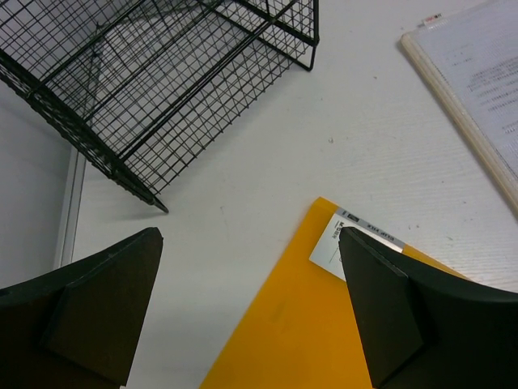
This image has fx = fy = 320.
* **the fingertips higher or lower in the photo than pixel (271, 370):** Higher
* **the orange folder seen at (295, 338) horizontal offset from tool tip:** Right by 0.038 metres
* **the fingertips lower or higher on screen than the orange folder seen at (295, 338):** Higher
